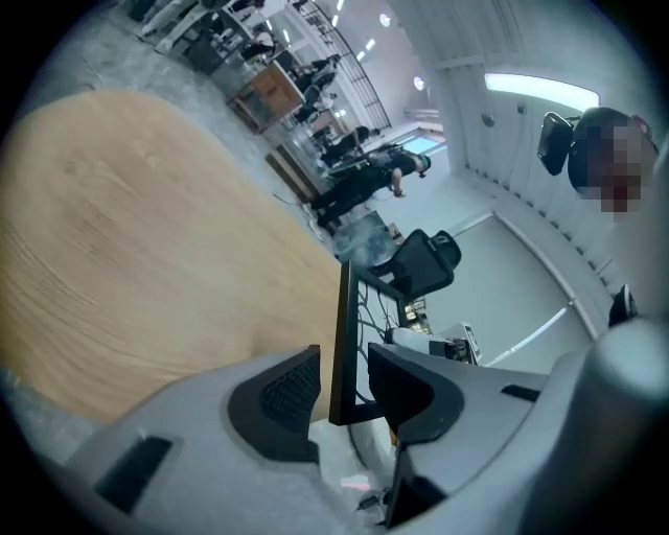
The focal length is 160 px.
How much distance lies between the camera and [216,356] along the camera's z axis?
0.468ft

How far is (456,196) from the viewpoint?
2.17m

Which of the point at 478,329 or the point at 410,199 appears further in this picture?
the point at 410,199

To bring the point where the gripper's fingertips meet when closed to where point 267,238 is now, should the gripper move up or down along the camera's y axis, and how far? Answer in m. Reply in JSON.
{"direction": "up", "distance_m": 0.117}

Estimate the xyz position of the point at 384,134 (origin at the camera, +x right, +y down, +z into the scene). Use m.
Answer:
(1.820, -5.430, 5.095)

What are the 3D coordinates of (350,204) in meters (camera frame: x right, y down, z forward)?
(0.136, -0.744, 1.733)

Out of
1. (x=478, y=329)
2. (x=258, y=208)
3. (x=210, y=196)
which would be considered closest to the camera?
(x=210, y=196)

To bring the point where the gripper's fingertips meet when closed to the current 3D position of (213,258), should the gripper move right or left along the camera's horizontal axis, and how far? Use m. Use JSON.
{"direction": "left", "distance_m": 0.185}

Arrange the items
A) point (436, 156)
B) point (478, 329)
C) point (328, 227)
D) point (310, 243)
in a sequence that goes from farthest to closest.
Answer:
point (436, 156)
point (328, 227)
point (478, 329)
point (310, 243)

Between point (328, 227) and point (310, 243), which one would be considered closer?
point (310, 243)

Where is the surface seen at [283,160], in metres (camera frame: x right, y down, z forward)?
(-0.683, -1.355, 1.684)

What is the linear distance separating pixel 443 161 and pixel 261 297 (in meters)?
4.09

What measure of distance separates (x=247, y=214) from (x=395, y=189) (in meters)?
1.69

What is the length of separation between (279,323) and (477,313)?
86.44 inches

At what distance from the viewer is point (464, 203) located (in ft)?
6.72

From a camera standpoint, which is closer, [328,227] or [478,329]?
[478,329]

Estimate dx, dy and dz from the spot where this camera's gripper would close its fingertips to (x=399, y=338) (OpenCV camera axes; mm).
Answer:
(59, 22, 49)

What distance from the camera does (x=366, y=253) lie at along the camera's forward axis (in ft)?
6.68

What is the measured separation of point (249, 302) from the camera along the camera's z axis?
0.22 meters

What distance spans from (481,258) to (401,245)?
1.54 meters

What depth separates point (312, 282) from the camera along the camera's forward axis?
0.40 meters

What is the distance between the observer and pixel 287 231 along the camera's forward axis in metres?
0.40

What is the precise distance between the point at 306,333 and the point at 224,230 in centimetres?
24.2

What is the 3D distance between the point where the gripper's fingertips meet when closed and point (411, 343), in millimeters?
91

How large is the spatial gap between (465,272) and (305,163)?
2.77 m

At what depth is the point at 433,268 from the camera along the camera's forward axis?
942mm

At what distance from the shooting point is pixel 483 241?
180.0cm
